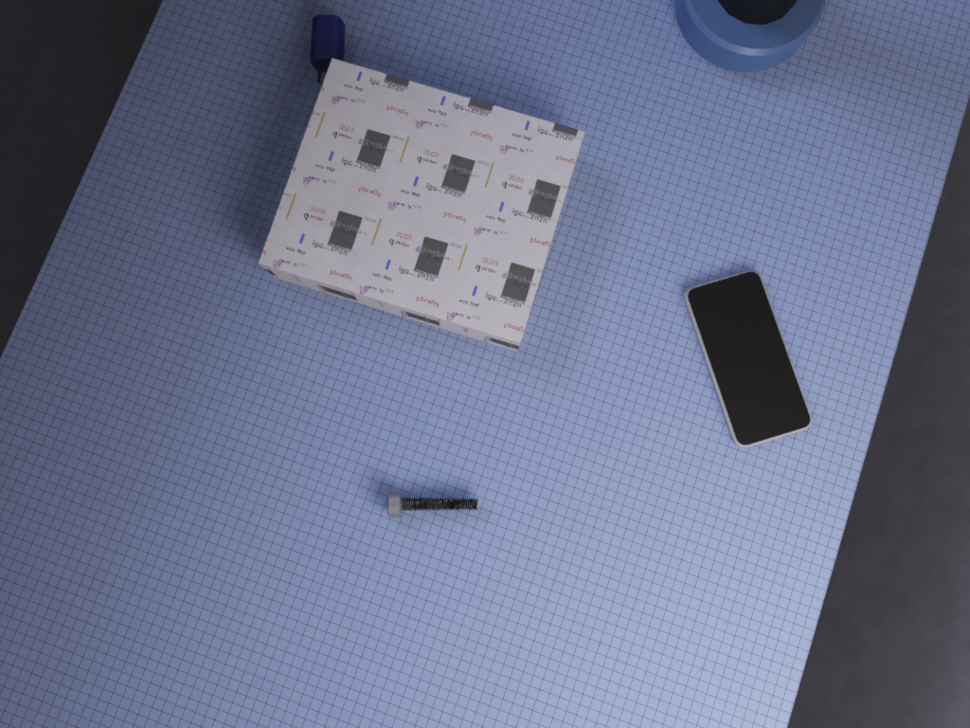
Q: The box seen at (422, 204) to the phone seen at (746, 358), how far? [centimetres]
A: 30.7
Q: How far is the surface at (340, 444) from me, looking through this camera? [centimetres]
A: 62.3
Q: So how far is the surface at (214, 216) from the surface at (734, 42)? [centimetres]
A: 48.7
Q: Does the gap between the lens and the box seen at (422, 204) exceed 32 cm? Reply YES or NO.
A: YES
